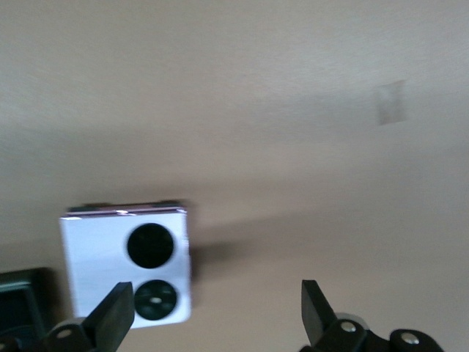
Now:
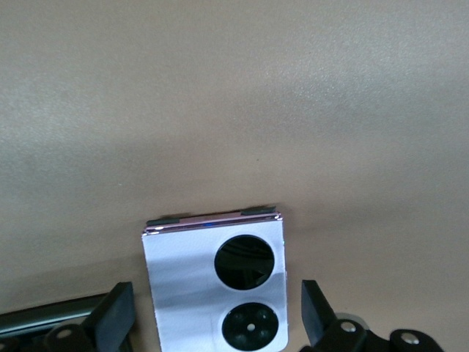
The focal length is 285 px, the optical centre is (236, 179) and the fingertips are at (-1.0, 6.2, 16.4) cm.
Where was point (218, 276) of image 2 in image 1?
[128, 255]
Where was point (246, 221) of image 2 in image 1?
[153, 212]
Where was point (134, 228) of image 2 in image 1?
[57, 213]
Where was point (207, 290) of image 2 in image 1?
[118, 268]
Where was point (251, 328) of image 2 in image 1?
[156, 301]
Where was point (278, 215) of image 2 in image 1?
[181, 209]
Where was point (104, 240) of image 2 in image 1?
[28, 222]
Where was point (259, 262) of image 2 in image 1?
[163, 246]
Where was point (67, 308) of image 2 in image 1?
out of view
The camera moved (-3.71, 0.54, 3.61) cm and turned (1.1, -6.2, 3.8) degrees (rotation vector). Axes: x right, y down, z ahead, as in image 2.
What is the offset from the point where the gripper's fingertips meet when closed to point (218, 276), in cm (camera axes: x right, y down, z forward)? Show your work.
In image 1: (128, 255)
Lens distortion: small
Without the rotation = (128, 255) rotated by (-1.1, 6.2, -3.8) degrees = (167, 264)
Parallax in x = 167 − 218 = -51 px
Pixels from centre = 167 − 236 = -69 px
Depth = (focal length × move right − pixels from centre × move ahead) / parallax = (285 × (-3.71) − (-69) × 3.61) / (-51) = (-1057.35 − (-249.09)) / (-51) = -808.26 / (-51) = 15.8 cm
Right of the camera = (x − centre x) × depth / focal length = (218 − 236) × 15.8 / 285 = -1.0 cm
Down from the camera = (y − centre y) × depth / focal length = (276 − 179) × 15.8 / 285 = 5.4 cm
Offset = (right, down, depth) − fingertips = (-1.0, 5.4, 15.8) − (-1.0, 6.2, 16.4) = (0.0, -0.8, -0.6) cm
Between the fingers? yes
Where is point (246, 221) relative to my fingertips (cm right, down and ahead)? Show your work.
In image 1: (153, 212)
Lens distortion: small
Without the rotation = (153, 212) rotated by (-1.1, 6.2, -3.8) degrees = (188, 221)
Parallax in x = 188 − 246 = -58 px
Pixels from centre = 188 − 236 = -48 px
Depth = (focal length × move right − pixels from centre × move ahead) / parallax = (285 × (-3.71) − (-48) × 3.61) / (-58) = (-1057.35 − (-173.28)) / (-58) = -884.07 / (-58) = 15.2 cm
Right of the camera = (x − centre x) × depth / focal length = (246 − 236) × 15.2 / 285 = 0.5 cm
Down from the camera = (y − centre y) × depth / focal length = (221 − 179) × 15.2 / 285 = 2.2 cm
Offset = (right, down, depth) − fingertips = (0.5, 2.2, 15.2) − (-1.0, 6.2, 16.4) = (1.5, -4.0, -1.2) cm
Between the fingers? no
